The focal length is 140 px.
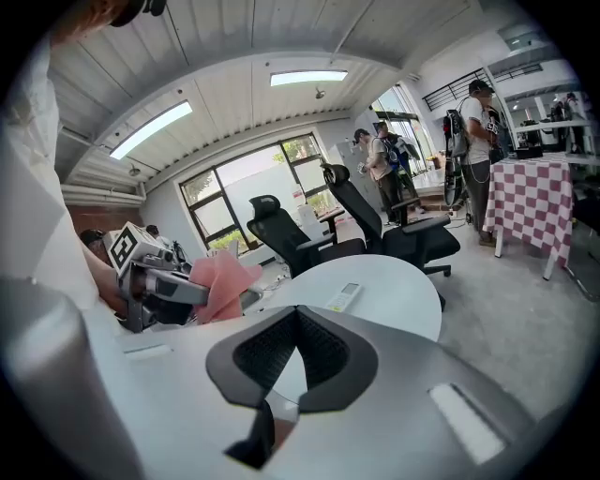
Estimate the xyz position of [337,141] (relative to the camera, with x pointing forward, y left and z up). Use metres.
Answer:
(3.120, -0.989, 2.456)

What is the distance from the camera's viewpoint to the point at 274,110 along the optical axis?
222.4 cm

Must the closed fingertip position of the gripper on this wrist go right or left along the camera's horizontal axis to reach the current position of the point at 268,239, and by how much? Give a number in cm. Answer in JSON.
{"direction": "left", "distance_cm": 21.3}

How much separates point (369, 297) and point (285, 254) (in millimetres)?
752

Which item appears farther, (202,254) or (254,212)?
(202,254)

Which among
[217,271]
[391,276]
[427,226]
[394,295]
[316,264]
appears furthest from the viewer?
[316,264]

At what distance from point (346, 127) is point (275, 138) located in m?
1.958

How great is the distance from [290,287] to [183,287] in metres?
0.404

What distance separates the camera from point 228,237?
2.979 m

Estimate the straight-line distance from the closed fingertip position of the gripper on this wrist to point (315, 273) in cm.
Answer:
44.8

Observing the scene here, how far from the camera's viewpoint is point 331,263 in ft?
1.812

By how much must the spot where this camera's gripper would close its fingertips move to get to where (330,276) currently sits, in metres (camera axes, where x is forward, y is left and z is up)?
(0.377, -0.118, -0.082)

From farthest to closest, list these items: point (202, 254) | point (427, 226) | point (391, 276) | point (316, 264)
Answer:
1. point (202, 254)
2. point (316, 264)
3. point (427, 226)
4. point (391, 276)

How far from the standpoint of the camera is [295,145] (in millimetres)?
3114

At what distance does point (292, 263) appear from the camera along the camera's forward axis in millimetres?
1003

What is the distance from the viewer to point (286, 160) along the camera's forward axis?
3112mm

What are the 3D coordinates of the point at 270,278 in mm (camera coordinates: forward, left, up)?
(2341, 487, -704)

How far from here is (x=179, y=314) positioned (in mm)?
167

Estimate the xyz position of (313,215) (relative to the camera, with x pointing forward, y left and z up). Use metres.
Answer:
(2.835, -0.296, 0.460)

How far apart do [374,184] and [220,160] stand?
11.581ft

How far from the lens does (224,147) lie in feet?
7.912

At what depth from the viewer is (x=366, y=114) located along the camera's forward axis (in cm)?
301.8

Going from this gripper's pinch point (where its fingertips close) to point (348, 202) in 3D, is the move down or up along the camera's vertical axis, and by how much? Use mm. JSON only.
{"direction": "up", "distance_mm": 261}

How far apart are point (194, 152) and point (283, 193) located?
7.011ft

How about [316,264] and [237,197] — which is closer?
[316,264]

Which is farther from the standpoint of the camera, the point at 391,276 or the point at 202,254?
the point at 202,254

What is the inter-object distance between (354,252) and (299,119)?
339.4 cm
